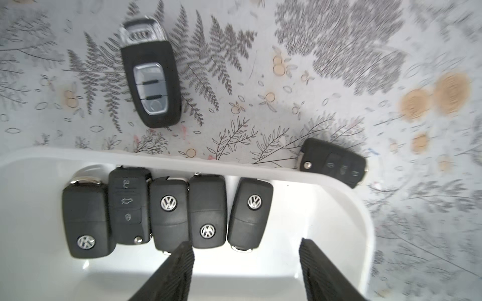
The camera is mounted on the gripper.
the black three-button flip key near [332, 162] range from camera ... 15 centimetres
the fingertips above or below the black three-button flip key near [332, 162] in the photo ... below
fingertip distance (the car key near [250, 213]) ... 6 centimetres
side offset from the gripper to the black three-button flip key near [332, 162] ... right 8 centimetres
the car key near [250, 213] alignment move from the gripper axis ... right 1 centimetre, then down 3 centimetres
